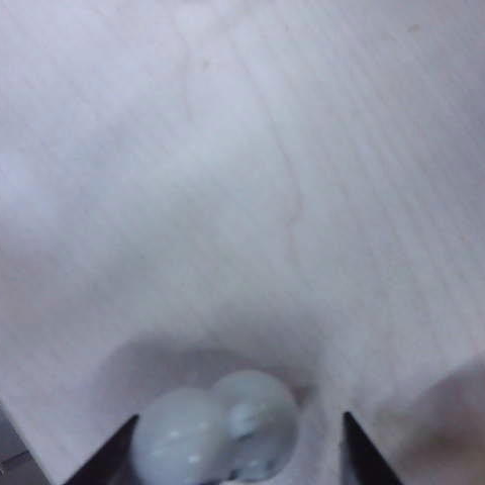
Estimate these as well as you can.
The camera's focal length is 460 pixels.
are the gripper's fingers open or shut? the gripper's fingers are open, with a gap between them.
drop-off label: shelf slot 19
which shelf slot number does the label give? the label gives shelf slot 19.
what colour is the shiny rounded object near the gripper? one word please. white
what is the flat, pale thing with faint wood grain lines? it looks like a wooden tabletop.
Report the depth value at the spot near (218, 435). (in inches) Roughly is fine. Roughly 3 inches
